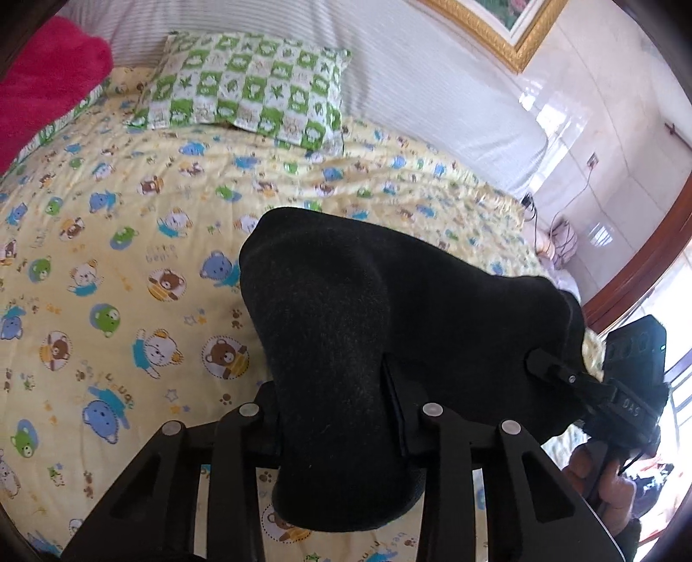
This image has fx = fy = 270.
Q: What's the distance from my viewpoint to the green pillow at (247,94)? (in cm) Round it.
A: 29 centimeters
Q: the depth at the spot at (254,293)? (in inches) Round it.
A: 5 inches
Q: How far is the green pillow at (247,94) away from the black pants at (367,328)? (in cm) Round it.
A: 38 centimeters
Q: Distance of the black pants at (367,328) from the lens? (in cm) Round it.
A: 11 centimeters
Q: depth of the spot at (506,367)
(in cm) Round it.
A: 14 centimeters
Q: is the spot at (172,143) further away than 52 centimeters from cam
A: No
